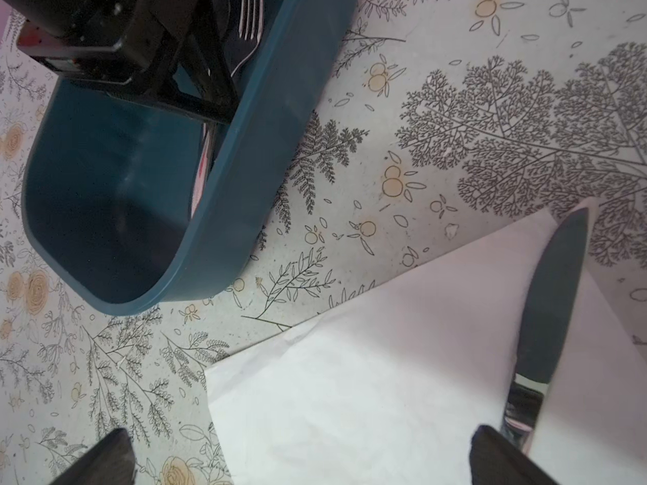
Suppose you trimmed away the right half of the picture. Would most of the blue tub @ (x=111, y=230) remain?
Options: no | yes
yes

Which side of the image, right or left, is nearer to the blue tub @ (x=111, y=230)?
Options: right | left
left

